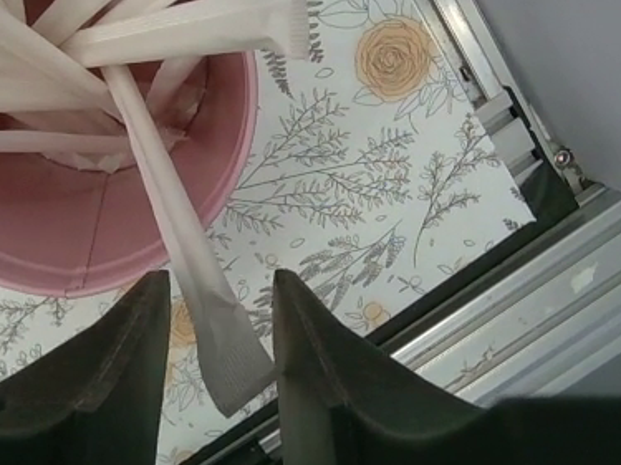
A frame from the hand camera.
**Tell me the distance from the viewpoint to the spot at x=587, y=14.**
roughly 29.4 cm

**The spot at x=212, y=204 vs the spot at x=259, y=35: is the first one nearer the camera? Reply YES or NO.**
NO

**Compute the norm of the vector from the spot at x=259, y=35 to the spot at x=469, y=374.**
roughly 33.2 cm

